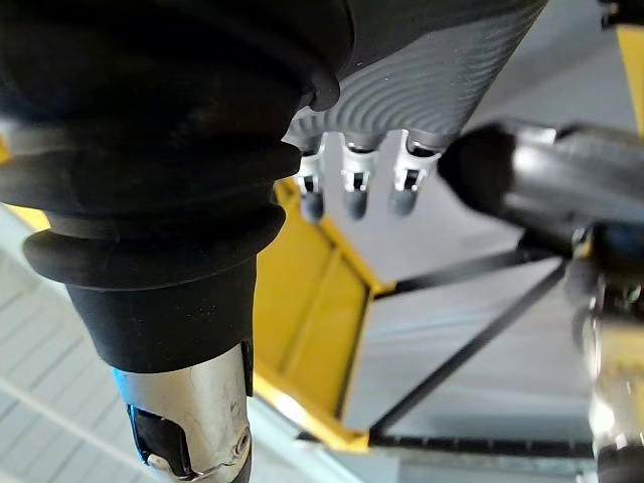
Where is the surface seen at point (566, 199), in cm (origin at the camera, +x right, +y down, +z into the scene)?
(17.0, -3.6, 20.4)

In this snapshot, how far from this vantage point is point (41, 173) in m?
0.046

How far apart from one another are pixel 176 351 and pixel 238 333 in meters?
0.016

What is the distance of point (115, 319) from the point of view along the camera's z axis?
0.208 feet

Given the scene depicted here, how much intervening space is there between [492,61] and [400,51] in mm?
29

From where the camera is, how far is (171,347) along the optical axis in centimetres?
6.9

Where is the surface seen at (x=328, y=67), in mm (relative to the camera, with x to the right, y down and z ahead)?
(3, -40, 65)

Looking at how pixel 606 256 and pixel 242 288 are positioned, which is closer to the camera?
pixel 242 288

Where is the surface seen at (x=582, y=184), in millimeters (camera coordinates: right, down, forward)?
(171, -43, 192)

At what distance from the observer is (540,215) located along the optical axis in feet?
0.739

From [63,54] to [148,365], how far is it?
6.0cm

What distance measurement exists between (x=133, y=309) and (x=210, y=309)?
15mm

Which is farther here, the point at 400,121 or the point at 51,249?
the point at 400,121

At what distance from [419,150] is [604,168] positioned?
12.9 centimetres

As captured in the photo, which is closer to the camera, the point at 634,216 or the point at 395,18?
the point at 395,18

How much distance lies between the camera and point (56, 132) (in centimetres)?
4.5

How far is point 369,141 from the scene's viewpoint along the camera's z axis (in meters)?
0.149

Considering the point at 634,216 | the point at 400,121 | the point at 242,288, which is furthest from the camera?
the point at 634,216

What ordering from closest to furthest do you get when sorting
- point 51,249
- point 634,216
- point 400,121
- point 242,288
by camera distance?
point 51,249 < point 242,288 < point 400,121 < point 634,216

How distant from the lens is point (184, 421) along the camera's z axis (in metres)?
0.078

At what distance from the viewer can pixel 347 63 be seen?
70 millimetres

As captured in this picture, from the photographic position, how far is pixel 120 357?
69 mm
